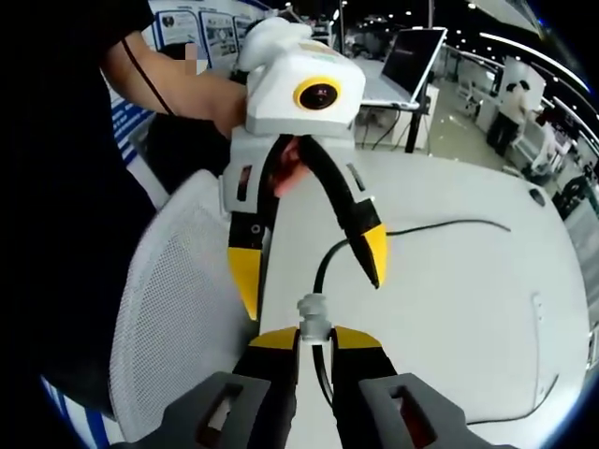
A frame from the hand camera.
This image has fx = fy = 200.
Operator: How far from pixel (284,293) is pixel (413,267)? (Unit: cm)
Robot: The actual distance between pixel (413,267) and pixel (284,293) is close to 21.3 centimeters.
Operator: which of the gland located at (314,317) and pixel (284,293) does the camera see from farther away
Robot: Between the gland located at (314,317) and pixel (284,293), the one lying at greater depth is pixel (284,293).
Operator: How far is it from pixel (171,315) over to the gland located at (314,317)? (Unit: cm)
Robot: Taking depth into account, pixel (171,315) and the gland located at (314,317) are 20.6 centimeters apart.
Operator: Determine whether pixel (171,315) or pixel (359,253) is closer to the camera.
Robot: Pixel (171,315) and pixel (359,253) differ in depth, and the closer of them is pixel (359,253).
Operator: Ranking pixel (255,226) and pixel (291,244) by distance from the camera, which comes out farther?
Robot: Of pixel (255,226) and pixel (291,244), the one sitting further away is pixel (291,244).
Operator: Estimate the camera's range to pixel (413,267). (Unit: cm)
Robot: Measured from the camera, pixel (413,267) is 29.5 centimeters away.
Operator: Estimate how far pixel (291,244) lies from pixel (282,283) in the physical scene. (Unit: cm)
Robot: The segment joining pixel (282,283) and pixel (291,244) has a length of 7.2 centimeters.
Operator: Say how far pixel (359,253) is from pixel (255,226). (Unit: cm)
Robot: The distance from pixel (359,253) to pixel (255,226) is 7.9 centimeters.
